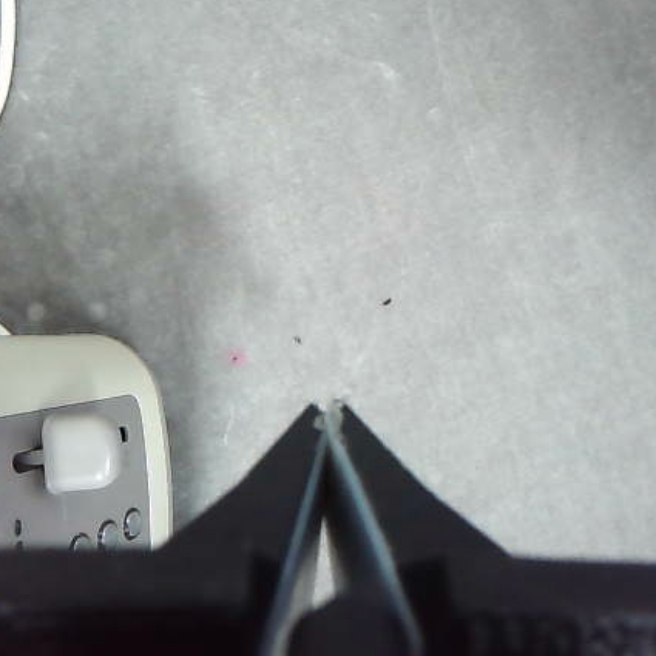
The pale lever @ <82, 453> is approximately 2.8 centimetres in width.
